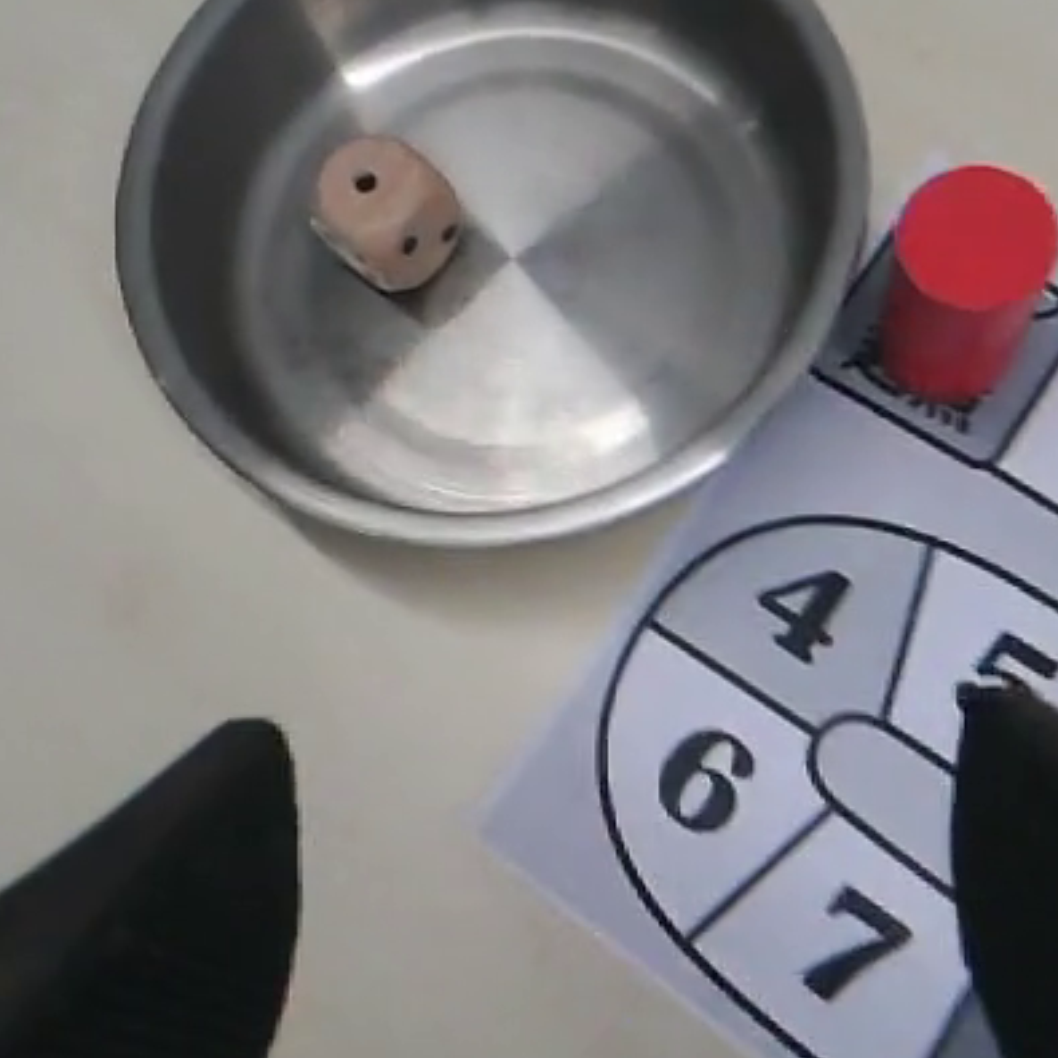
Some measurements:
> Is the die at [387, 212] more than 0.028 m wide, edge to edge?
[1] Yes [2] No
[1]
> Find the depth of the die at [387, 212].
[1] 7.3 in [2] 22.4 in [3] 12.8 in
[3]
